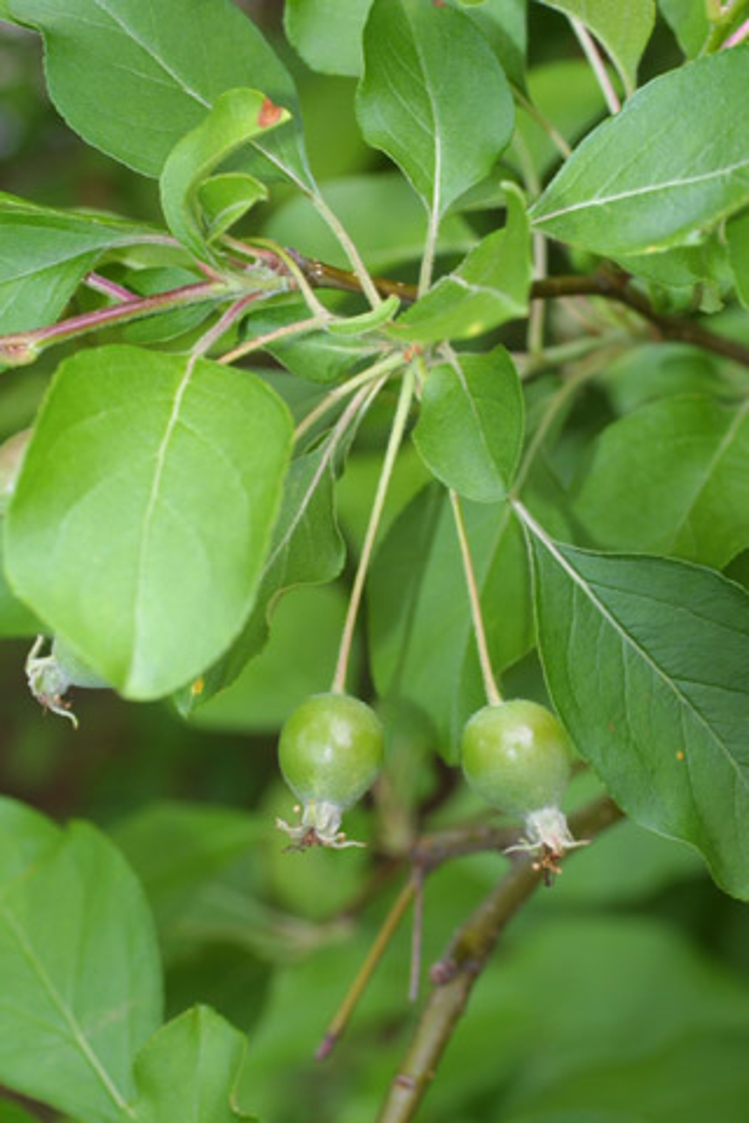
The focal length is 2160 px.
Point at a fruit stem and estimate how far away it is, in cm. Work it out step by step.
Position in the image: (373, 527)
Endpoints: (333, 691), (410, 366)
Apparent span = sqrt((410 - 333)^2 + (691 - 366)^2) = 334 px
True span ≈ 3.6 cm
Distance from the camera = focal length * true span / apparent span = 2160 * 3.6 / 334 = 23.3 cm
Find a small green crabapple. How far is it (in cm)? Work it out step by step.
Position in the image: (523, 773)
Endpoints: (495, 705), (558, 871)
Apparent span = sqrt((558 - 495)^2 + (871 - 705)^2) = 178 px
True span ≈ 1.9 cm
Distance from the camera = focal length * true span / apparent span = 2160 * 1.9 / 178 = 23.1 cm
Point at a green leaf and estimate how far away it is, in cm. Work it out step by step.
Position in the image: (443, 607)
Endpoints: (448, 759), (464, 504)
Apparent span = sqrt((464 - 448)^2 + (759 - 504)^2) = 256 px
True span ≈ 3.3 cm
Distance from the camera = focal length * true span / apparent span = 2160 * 3.3 / 256 = 27.8 cm
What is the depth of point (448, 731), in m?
0.279
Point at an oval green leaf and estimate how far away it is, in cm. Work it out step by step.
Position in the image: (207, 155)
Endpoints: (169, 228), (256, 90)
Apparent span = sqrt((256 - 169)^2 + (228 - 90)^2) = 163 px
True span ≈ 1.6 cm
Distance from the camera = focal length * true span / apparent span = 2160 * 1.6 / 163 = 21.2 cm
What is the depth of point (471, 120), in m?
0.233
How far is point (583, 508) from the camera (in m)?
0.275
